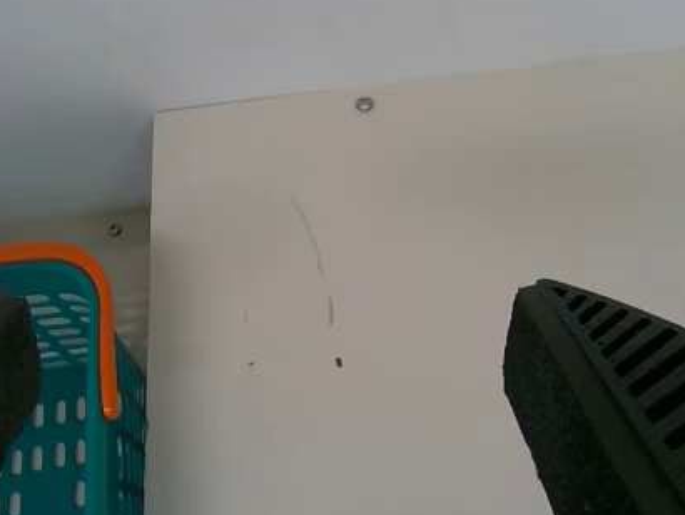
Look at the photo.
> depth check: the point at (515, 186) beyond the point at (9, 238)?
No.
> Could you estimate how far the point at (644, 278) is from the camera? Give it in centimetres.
Roughly 44.6 cm.
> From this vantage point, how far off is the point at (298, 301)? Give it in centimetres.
I'd estimate 45.1 cm.
